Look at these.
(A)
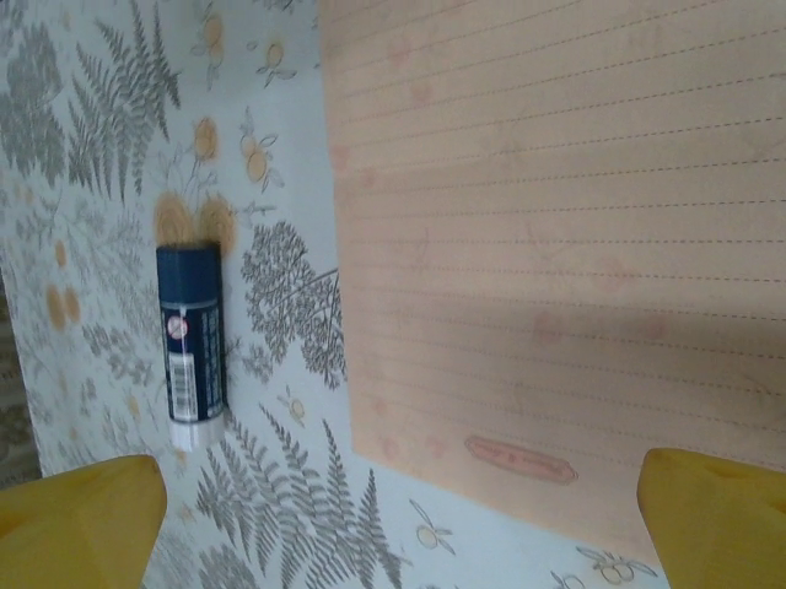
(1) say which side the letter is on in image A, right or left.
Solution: Right.
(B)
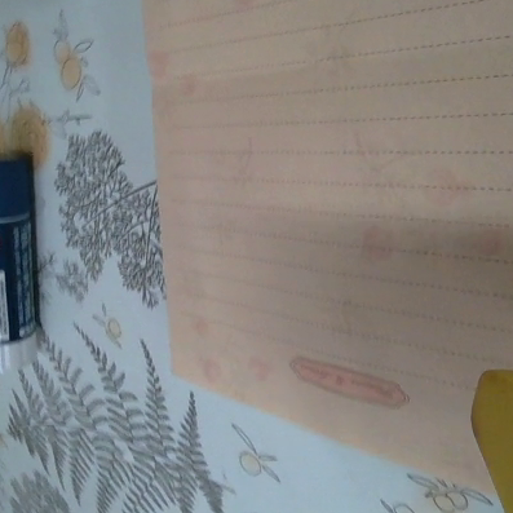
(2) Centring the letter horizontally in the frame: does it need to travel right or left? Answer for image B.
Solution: Left.
